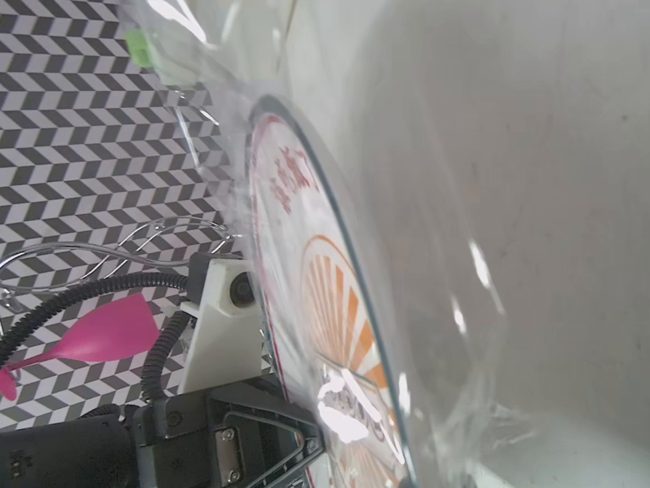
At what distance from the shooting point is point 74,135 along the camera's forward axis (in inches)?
26.14

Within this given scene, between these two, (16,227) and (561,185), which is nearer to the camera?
(561,185)

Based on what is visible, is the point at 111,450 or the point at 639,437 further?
the point at 111,450

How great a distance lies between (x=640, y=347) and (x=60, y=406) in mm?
752

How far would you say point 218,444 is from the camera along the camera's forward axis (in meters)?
0.207

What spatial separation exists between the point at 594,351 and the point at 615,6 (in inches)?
2.70

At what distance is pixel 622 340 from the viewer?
0.234 ft

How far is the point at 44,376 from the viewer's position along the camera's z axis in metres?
0.624

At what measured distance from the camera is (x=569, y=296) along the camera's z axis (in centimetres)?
8.1

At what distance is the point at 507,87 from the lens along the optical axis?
0.082 m

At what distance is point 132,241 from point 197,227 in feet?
0.322

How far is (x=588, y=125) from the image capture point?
0.068m

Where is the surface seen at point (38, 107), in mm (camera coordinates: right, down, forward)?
(-403, -180, 651)

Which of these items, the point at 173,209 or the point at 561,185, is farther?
the point at 173,209

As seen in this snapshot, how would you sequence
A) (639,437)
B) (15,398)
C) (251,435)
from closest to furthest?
(639,437) < (251,435) < (15,398)

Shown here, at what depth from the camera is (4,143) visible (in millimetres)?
635

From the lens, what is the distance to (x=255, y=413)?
210 mm

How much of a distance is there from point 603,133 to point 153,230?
0.709m

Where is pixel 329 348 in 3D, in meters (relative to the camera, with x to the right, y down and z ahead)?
(0.003, 0.038, 0.143)

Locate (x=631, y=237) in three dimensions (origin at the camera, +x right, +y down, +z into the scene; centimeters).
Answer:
(6.2, -0.1, 6.5)

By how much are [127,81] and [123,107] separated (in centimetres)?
3.9

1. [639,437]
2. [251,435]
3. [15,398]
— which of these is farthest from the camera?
[15,398]

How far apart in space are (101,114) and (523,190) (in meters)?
0.725
